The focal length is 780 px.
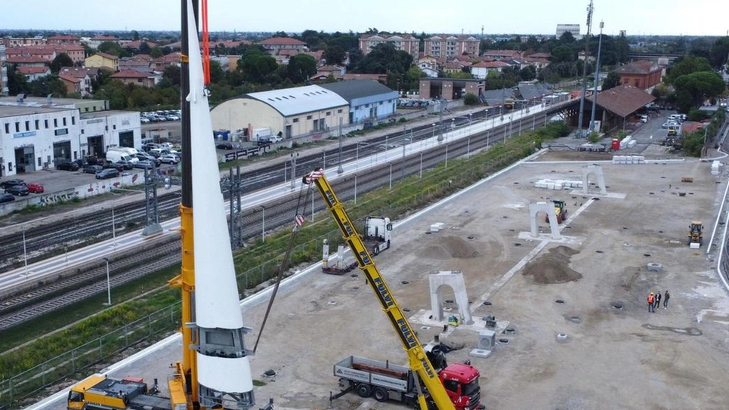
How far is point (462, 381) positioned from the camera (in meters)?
25.0

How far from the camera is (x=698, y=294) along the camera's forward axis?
39178 mm

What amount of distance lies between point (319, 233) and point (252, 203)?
10.5 m

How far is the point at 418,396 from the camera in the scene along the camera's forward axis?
2271 cm

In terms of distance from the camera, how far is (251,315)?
33.7 meters

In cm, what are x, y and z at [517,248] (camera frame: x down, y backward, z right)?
(255, -4662, 898)

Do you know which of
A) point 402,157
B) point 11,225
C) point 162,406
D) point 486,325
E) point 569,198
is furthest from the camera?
point 402,157

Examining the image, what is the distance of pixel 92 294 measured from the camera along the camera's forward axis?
36.3 metres

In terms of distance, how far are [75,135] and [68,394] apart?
1995 inches

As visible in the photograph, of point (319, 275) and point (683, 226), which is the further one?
point (683, 226)

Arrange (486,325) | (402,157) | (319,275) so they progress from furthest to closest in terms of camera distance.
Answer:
(402,157)
(319,275)
(486,325)

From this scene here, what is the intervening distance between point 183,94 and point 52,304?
18.1 m

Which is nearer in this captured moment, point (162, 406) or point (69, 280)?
point (162, 406)

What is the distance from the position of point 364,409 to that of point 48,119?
52504mm

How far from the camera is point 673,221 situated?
54.8 meters

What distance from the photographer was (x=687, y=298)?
1515 inches

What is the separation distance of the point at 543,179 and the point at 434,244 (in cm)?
2559

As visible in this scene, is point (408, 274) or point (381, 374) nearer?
point (381, 374)

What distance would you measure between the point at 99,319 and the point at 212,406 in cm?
1235

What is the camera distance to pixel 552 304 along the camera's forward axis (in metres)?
37.0

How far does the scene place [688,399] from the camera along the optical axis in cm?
2721

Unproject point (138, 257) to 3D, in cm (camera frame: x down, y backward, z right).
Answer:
(292, -4249, -1248)

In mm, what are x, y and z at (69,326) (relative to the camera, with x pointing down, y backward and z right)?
(5029, -31568, -12179)
